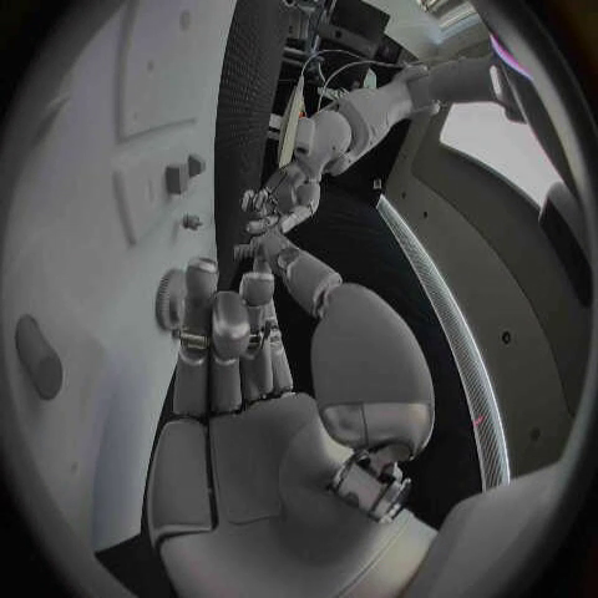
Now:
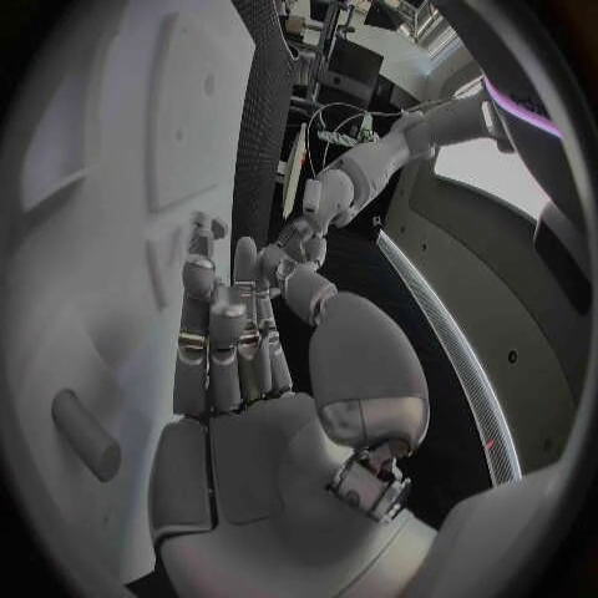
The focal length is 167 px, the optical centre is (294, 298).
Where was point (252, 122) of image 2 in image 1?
[237, 62]
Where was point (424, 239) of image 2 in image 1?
[425, 207]
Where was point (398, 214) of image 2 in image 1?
[399, 179]
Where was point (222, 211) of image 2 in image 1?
[201, 148]
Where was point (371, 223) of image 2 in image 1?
[372, 186]
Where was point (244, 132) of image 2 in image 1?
[228, 71]
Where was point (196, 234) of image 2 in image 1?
[170, 167]
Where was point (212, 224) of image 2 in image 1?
[188, 160]
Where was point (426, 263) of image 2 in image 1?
[426, 232]
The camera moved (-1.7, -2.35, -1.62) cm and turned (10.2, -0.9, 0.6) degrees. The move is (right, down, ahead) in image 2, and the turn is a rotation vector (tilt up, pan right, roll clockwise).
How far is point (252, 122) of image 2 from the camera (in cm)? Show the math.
Match in image 1: (237, 62)
Lens distortion: too large to triangulate
Depth by eye ≈ 21.5 cm
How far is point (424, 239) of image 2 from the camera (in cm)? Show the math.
Match in image 1: (425, 207)
Lens distortion: too large to triangulate
Depth by eye ≈ 166.9 cm
